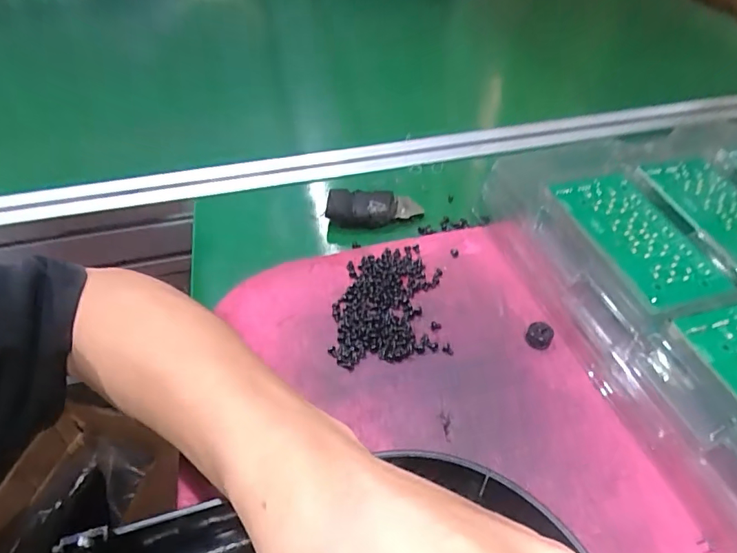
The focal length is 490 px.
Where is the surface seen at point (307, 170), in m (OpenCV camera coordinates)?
(-0.054, -0.095, 0.433)

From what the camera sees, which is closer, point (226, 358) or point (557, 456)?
point (226, 358)

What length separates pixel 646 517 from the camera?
0.220 metres

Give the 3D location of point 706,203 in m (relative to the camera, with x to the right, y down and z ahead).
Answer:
(0.215, -0.047, 0.308)

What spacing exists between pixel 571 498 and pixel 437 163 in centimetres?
28.4

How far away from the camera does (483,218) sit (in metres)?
0.371

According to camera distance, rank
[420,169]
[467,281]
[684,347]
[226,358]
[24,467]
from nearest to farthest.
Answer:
[226,358] < [684,347] < [467,281] < [420,169] < [24,467]

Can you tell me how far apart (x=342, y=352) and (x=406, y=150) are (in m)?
0.236

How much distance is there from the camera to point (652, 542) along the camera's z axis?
0.213m

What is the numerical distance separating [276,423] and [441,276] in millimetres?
180

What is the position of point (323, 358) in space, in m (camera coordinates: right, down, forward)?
(-0.026, 0.047, 0.281)

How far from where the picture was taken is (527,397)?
263 mm

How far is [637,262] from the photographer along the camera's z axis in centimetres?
27.4

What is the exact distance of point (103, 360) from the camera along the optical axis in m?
0.239

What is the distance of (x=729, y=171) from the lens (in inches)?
13.10

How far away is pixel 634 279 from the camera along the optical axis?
26.5 cm

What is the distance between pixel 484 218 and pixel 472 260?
5.6 centimetres

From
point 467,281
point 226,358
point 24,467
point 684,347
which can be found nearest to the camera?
point 226,358

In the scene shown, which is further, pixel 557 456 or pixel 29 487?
pixel 29 487

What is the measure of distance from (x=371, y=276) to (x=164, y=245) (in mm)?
221

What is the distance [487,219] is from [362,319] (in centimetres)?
14.4

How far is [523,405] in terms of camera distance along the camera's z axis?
0.260 m

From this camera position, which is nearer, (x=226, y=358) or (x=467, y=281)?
(x=226, y=358)
